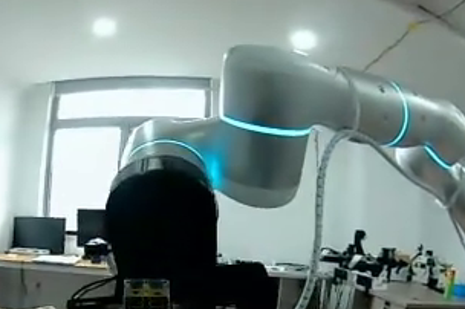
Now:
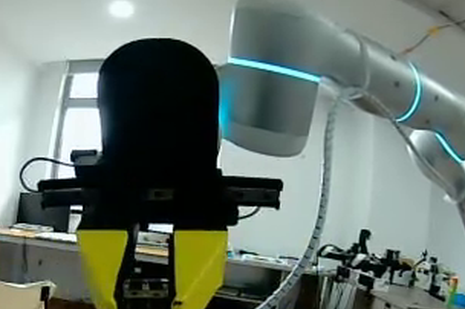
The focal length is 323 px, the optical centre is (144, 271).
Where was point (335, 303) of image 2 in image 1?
[335, 305]
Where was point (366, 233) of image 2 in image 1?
[360, 233]
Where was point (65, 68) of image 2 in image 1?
[51, 89]
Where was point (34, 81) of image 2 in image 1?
[21, 105]
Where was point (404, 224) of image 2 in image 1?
[397, 219]
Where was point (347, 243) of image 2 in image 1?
[343, 245]
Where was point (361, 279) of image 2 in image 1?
[359, 279]
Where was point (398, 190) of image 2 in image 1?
[389, 187]
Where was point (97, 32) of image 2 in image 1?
[80, 52]
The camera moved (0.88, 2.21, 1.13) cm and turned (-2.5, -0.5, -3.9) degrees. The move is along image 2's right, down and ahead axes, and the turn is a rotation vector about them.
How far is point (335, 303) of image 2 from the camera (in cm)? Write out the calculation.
Match in image 1: (335, 305)
Lens distortion: too large to triangulate
Depth ~ 225.3 cm
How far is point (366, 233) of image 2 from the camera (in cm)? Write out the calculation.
Match in image 1: (360, 233)
Lens distortion: too large to triangulate
Depth ~ 185.9 cm
